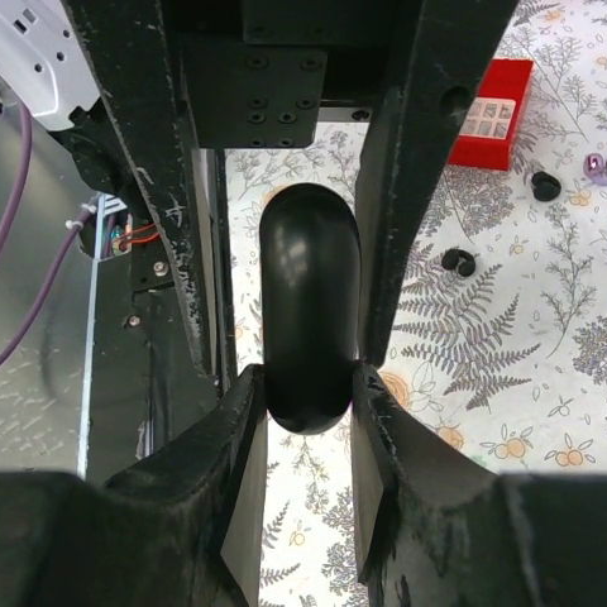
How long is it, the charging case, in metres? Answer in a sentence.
At full length, the charging case measures close to 0.062 metres.
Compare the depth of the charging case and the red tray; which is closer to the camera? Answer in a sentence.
Looking at the charging case and the red tray, what sits nearer the lens is the charging case.
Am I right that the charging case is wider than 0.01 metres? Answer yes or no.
Yes
